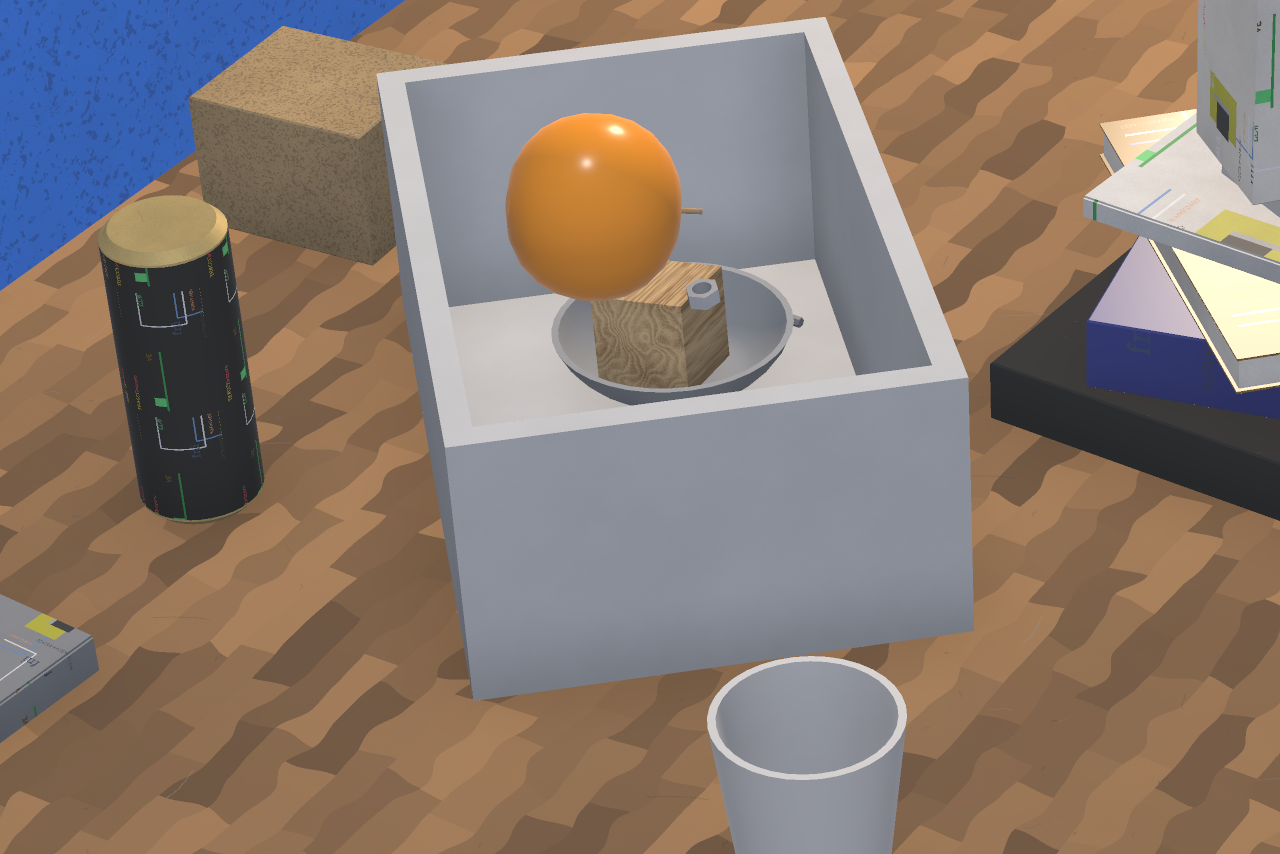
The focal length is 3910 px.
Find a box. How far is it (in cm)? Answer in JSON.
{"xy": [301, 143], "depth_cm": 179.4}
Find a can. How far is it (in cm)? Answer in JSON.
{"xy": [182, 358], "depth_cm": 159.7}
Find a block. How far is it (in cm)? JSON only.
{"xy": [661, 332], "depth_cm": 166.3}
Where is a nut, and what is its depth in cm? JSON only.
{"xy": [703, 294], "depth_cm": 164.9}
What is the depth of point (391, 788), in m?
1.49
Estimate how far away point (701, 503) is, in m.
1.50
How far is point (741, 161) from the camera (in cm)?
175.2
